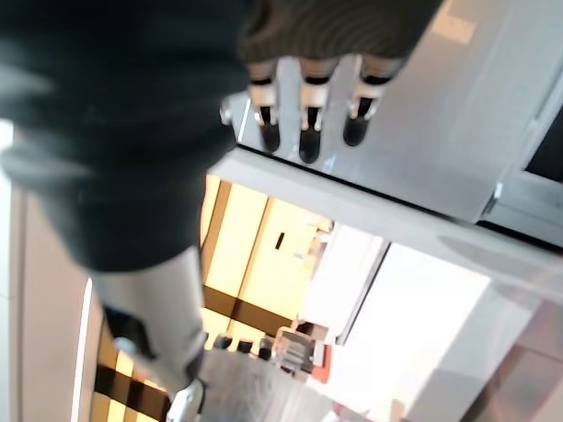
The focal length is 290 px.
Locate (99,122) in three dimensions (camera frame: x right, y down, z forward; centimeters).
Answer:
(-3.5, -1.7, 5.5)

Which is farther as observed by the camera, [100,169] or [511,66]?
[511,66]

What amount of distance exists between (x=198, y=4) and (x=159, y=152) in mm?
29

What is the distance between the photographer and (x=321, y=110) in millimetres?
168

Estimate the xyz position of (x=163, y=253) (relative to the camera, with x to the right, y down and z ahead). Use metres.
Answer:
(-0.041, 0.015, 0.099)

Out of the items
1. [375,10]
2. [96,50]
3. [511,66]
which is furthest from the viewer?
[511,66]

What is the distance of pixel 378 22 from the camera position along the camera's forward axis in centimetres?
7.2

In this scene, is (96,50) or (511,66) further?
(511,66)

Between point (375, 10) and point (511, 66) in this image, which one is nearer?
point (375, 10)

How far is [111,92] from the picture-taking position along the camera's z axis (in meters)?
0.05

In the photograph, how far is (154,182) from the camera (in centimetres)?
6.8

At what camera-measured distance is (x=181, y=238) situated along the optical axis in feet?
0.33

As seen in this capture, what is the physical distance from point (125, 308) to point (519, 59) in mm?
423

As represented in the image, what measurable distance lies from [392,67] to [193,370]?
0.574ft

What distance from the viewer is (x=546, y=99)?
328 mm

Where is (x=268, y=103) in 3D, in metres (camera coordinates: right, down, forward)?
(-0.007, -0.056, 0.153)

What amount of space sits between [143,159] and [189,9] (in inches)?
1.20

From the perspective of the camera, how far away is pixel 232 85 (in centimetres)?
6.6

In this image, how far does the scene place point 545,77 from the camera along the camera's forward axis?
0.32 meters

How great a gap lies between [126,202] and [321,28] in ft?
0.21

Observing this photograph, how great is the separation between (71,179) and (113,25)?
0.04 meters

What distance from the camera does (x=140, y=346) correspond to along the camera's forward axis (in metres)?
0.13

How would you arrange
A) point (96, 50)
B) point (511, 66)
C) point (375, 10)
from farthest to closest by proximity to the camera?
point (511, 66) > point (375, 10) > point (96, 50)
